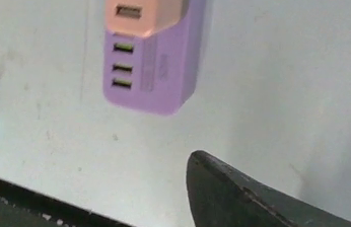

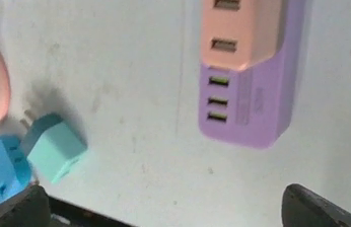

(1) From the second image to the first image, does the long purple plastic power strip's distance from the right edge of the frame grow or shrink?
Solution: grow
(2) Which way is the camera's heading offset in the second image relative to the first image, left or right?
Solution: left
